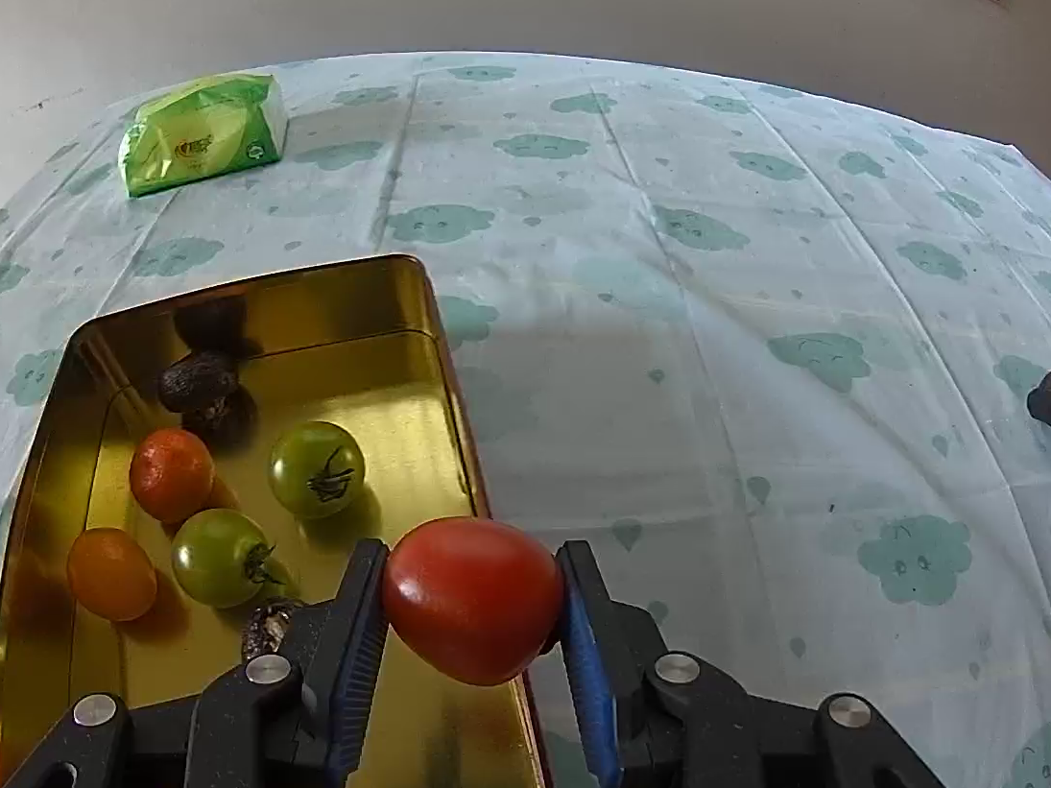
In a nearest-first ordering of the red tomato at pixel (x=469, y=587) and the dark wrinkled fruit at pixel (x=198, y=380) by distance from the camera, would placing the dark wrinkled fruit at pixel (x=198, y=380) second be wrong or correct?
correct
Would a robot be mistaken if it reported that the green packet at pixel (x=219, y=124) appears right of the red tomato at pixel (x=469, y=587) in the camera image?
yes
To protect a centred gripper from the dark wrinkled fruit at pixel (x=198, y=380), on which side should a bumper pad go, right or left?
left
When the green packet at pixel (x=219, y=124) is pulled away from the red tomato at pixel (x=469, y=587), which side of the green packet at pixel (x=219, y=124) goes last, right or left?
right
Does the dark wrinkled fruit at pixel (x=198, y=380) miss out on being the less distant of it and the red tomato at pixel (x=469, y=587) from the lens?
yes
